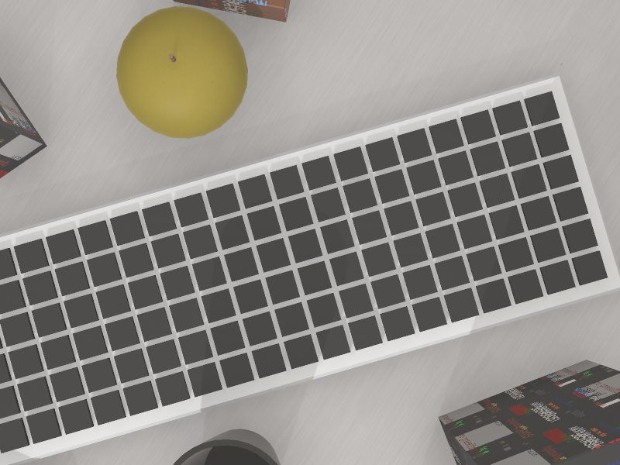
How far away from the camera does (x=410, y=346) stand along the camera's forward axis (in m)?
0.538

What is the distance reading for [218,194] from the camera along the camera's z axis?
21.19 inches

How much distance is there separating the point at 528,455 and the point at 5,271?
30.8 centimetres

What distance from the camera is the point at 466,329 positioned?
538mm

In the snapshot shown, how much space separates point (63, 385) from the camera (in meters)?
0.535

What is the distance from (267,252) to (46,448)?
0.168 metres

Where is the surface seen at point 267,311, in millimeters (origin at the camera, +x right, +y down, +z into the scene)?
(-24, 45, 539)

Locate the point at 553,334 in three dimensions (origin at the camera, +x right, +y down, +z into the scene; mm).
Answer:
(143, 60, 551)

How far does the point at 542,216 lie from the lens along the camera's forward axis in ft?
1.761

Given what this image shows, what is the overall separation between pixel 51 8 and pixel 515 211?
0.297 meters

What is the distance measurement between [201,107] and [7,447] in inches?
8.76

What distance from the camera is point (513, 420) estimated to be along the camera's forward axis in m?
0.472

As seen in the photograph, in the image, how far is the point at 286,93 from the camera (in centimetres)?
55.7

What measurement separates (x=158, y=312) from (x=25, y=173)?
116 millimetres

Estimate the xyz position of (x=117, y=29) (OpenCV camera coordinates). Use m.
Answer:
(-0.114, -0.121, 0.559)

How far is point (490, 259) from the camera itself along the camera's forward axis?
0.536m

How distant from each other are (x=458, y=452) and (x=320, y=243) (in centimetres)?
13.8

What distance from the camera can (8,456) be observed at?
1.760ft
